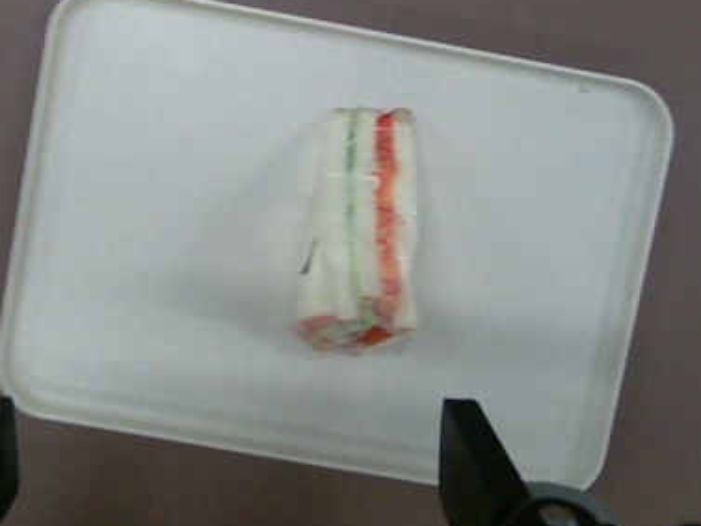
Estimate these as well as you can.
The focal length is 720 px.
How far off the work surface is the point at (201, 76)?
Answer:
0.0 inches.
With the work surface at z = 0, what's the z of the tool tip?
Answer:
10.8 inches.
